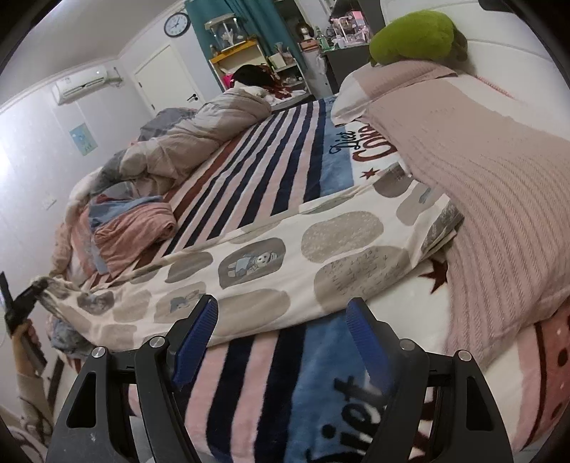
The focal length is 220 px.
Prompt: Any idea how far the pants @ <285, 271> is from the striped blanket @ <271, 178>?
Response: 31.0 cm

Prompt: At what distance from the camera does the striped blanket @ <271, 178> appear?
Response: 52.3 cm

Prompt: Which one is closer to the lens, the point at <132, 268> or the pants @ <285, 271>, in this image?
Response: the pants @ <285, 271>

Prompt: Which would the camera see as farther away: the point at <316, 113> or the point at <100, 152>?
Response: the point at <100, 152>

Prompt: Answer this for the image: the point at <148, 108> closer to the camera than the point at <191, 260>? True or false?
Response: false

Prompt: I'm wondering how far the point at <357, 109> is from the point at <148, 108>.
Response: 360.5 cm

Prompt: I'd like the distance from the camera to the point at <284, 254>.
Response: 30.9 cm

